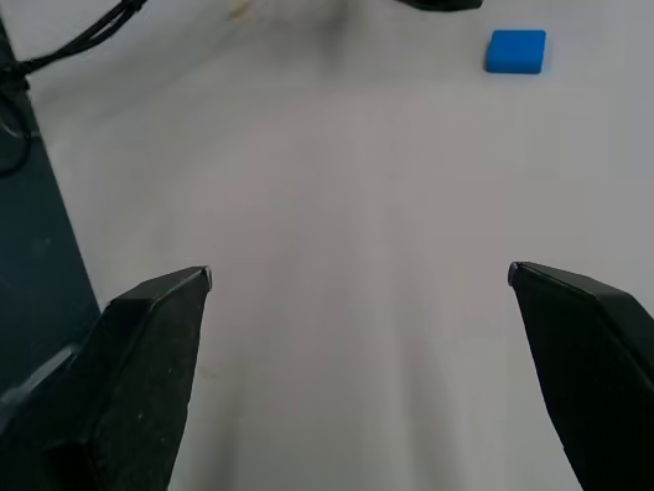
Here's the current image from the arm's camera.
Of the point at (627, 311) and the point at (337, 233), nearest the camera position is the point at (627, 311).
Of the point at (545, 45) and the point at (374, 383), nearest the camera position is the point at (374, 383).
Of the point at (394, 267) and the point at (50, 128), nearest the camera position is the point at (394, 267).
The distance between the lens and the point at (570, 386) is 7.7cm.
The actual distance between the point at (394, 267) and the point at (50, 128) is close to 27.6cm.
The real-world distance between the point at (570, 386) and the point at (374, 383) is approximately 12.5cm.
